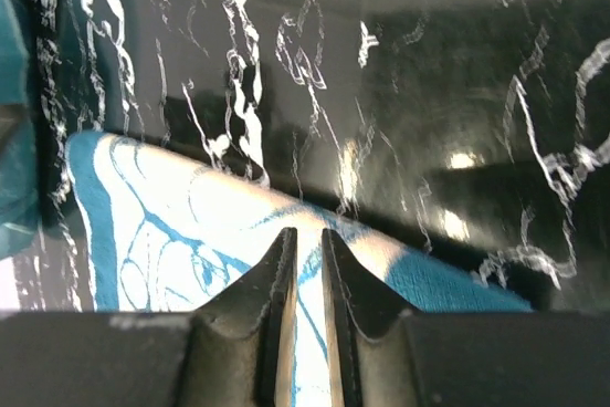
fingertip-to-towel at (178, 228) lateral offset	8.5 cm to the left.
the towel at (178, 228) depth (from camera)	27.7 cm.
